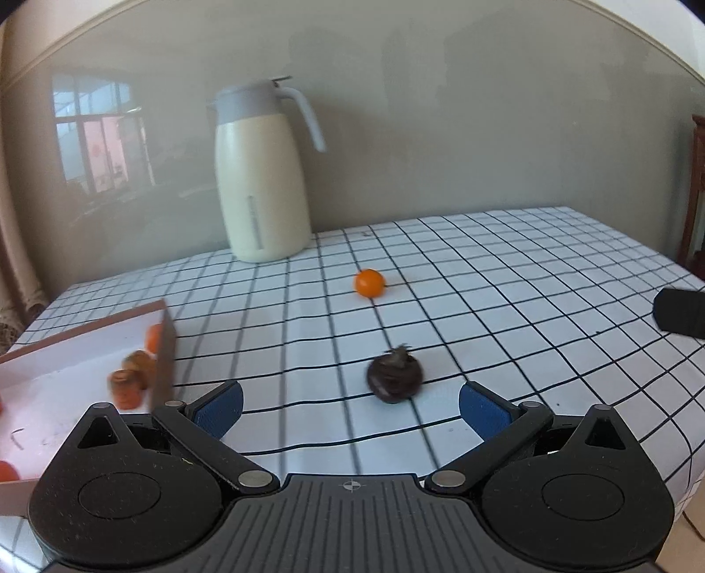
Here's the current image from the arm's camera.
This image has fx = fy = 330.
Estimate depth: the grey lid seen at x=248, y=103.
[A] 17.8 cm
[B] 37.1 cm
B

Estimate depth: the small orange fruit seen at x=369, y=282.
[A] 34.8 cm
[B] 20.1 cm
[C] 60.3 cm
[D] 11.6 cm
A

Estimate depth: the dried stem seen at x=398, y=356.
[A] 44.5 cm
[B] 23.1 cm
B

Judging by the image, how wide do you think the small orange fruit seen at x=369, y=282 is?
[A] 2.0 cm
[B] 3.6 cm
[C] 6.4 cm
B

